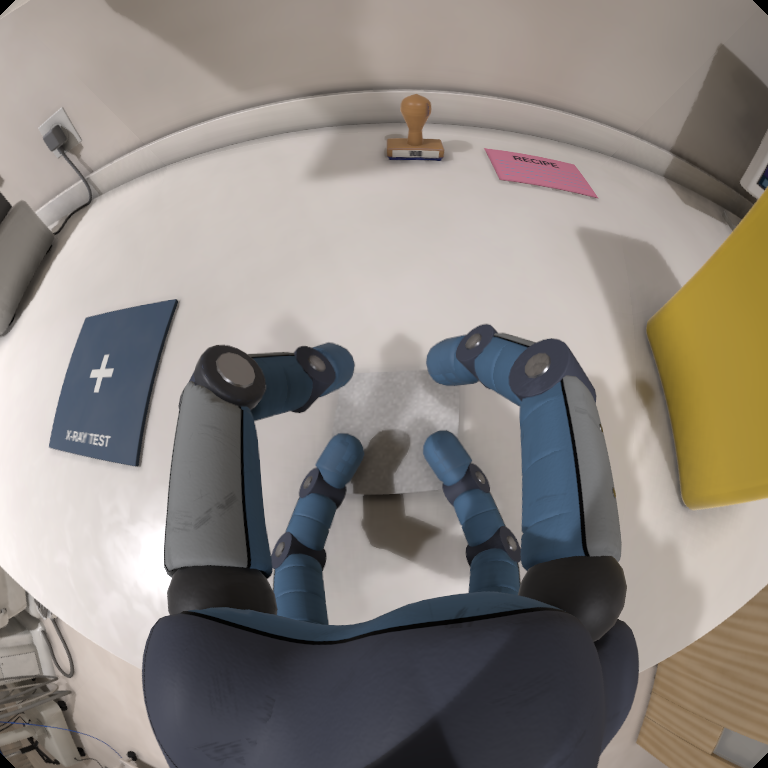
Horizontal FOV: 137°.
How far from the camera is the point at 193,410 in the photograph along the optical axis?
0.06 m

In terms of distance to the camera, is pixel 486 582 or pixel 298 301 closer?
pixel 486 582

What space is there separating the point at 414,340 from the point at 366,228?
0.378ft

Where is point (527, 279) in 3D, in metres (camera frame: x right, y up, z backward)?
(0.111, 0.081, -0.222)

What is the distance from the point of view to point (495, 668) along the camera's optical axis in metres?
0.02

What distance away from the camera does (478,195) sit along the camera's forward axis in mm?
263

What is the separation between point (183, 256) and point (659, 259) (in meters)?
0.49

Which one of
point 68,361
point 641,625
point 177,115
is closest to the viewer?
point 641,625

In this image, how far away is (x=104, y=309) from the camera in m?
0.23

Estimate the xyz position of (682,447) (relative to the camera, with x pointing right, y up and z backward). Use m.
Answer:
(0.215, -0.046, -0.156)

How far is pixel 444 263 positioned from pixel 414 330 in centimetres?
6.6

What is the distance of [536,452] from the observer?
56 mm

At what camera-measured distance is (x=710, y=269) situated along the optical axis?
0.396ft

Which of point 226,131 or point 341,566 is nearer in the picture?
point 341,566

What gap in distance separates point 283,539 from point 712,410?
10.24 inches

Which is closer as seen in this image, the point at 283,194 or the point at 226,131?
the point at 283,194

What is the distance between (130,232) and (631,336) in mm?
543

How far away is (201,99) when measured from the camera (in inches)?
10.54

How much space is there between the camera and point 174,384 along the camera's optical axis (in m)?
0.20

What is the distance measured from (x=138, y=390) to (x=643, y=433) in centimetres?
37.3

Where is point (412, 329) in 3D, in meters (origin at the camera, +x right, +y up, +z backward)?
(0.019, 0.036, -0.208)

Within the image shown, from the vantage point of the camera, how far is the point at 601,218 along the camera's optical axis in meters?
0.26

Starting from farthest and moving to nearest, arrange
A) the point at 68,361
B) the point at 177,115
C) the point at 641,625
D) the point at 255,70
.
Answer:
the point at 177,115 → the point at 255,70 → the point at 68,361 → the point at 641,625
